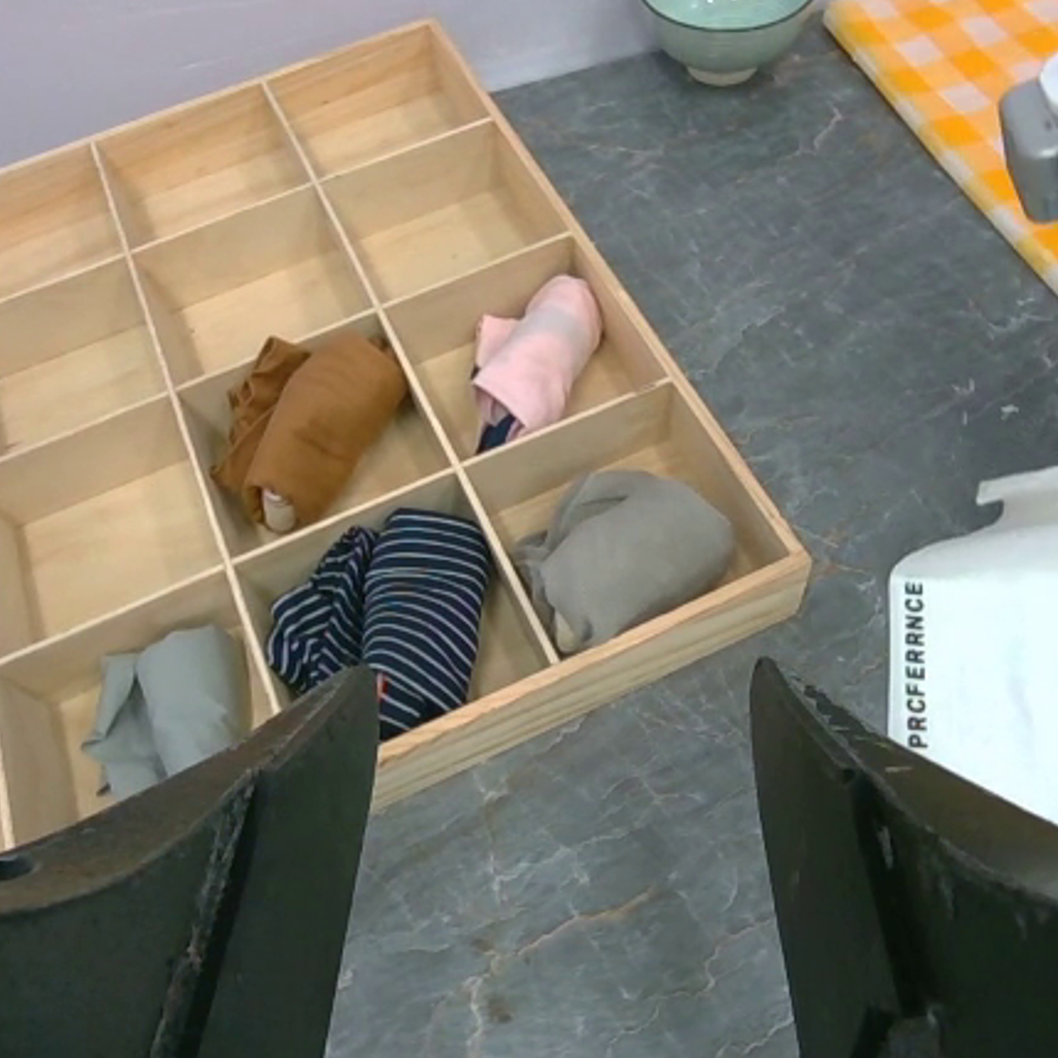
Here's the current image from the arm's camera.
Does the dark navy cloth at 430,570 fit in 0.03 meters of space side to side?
No
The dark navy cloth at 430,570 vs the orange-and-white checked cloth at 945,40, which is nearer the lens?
The dark navy cloth is the nearer one.
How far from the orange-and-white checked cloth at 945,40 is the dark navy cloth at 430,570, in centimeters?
roughly 50.6 centimeters
